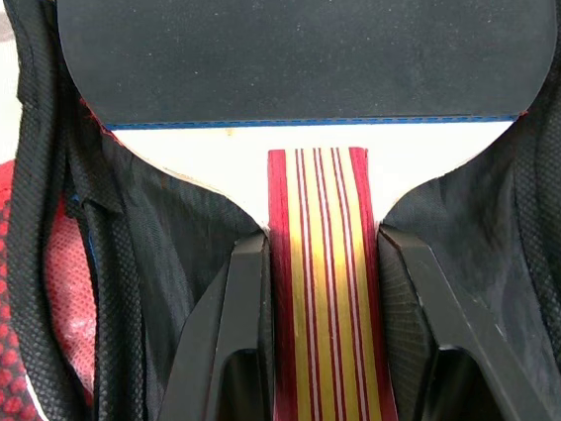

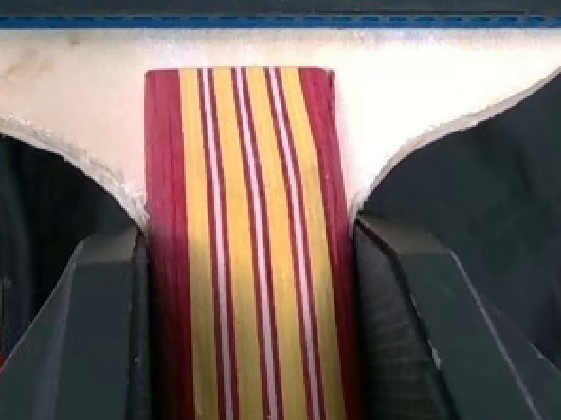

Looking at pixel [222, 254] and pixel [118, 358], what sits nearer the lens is pixel [118, 358].
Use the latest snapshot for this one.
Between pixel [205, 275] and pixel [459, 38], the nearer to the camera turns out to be pixel [205, 275].
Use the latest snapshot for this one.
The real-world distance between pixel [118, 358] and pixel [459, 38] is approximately 7.3cm.
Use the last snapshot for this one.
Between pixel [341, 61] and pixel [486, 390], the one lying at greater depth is pixel [341, 61].
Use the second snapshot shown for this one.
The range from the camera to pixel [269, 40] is 10.6cm.
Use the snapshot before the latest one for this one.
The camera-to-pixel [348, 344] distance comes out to 8.1cm.
